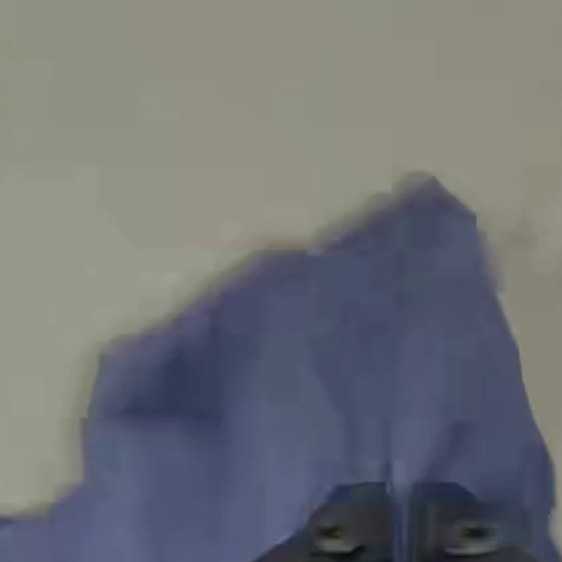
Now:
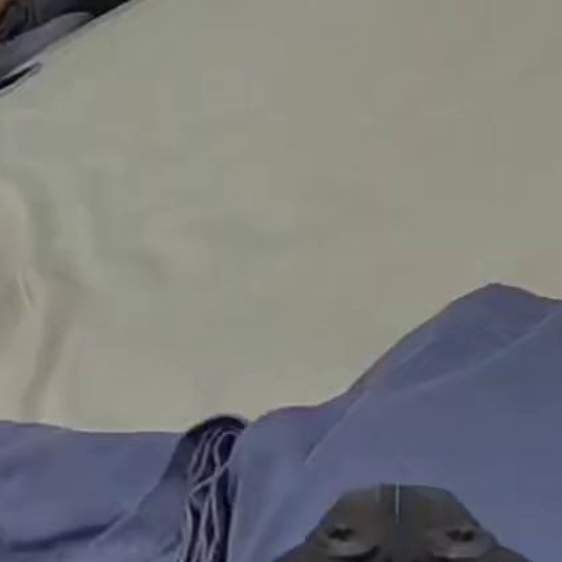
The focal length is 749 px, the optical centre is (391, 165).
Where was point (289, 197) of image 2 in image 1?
out of view
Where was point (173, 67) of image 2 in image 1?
out of view
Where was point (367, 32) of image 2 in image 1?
out of view
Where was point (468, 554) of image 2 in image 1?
on the gripper
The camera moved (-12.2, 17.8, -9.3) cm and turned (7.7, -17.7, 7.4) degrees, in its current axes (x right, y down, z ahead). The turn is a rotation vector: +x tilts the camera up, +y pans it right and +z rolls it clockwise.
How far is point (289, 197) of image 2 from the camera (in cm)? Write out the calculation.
In image 1: out of view, so can't triangulate
Depth: about 40.5 cm
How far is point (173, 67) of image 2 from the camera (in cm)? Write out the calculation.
In image 1: out of view, so can't triangulate
Depth: about 74.8 cm
